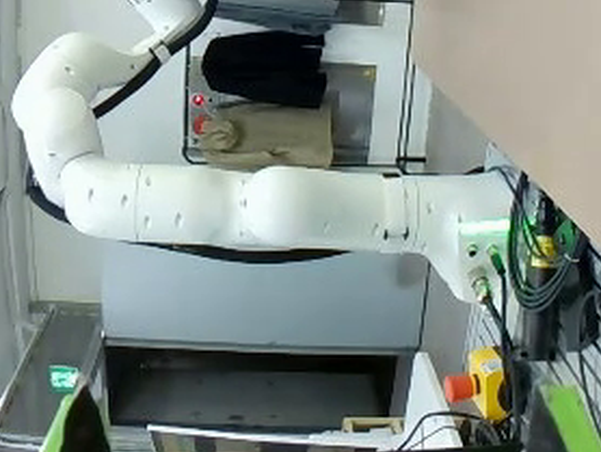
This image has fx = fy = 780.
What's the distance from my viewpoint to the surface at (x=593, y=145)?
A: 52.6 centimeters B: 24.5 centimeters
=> A
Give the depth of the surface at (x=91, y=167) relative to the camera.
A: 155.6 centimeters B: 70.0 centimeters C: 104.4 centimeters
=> C
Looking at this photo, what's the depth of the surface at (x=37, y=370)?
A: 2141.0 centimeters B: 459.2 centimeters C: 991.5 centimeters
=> B
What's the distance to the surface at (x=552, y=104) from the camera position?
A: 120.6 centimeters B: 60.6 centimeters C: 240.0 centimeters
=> B
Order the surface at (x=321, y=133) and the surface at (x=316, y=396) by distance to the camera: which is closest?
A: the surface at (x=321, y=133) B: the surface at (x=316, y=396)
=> A
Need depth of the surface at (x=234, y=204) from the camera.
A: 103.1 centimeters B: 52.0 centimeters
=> A
